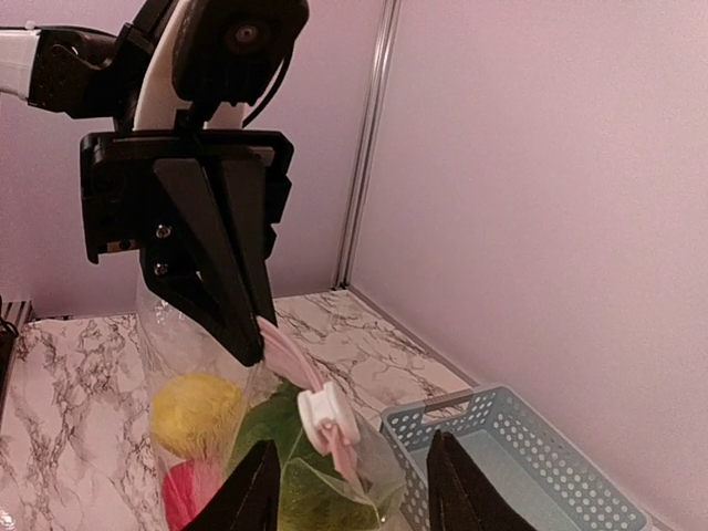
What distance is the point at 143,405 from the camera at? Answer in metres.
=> 0.438 metres
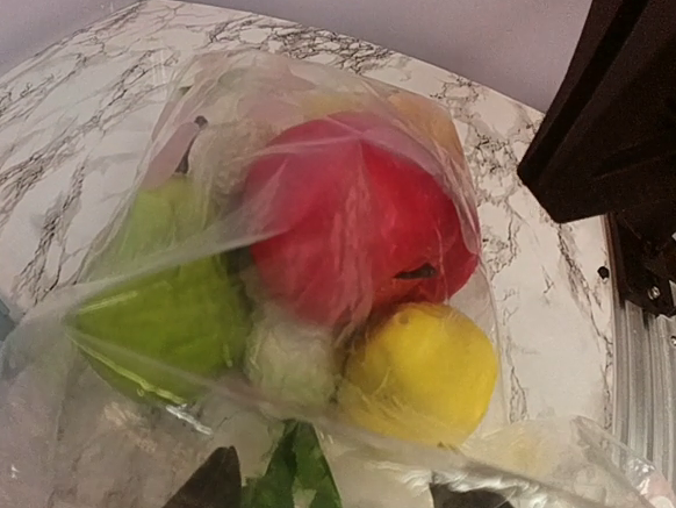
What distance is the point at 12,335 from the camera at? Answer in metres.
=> 0.172 metres
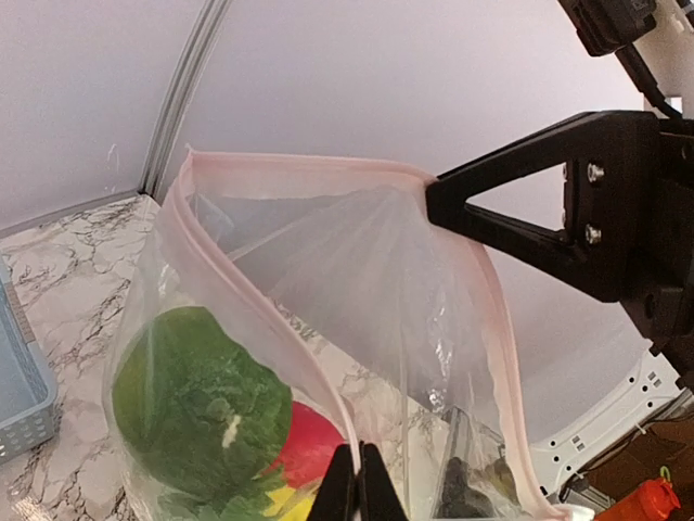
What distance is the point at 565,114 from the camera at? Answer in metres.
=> 0.405 metres
